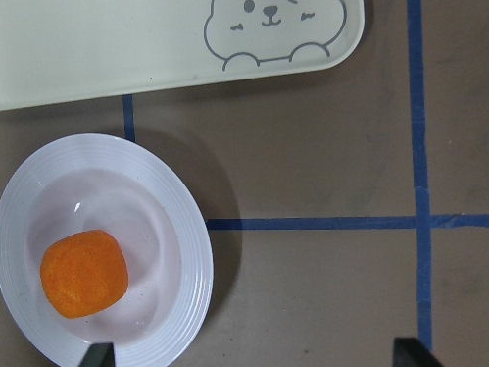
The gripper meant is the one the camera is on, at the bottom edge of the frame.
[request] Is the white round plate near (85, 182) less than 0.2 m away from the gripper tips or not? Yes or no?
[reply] No.
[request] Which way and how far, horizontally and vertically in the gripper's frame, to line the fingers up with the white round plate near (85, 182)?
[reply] Left by 0.134 m, up by 0.039 m.
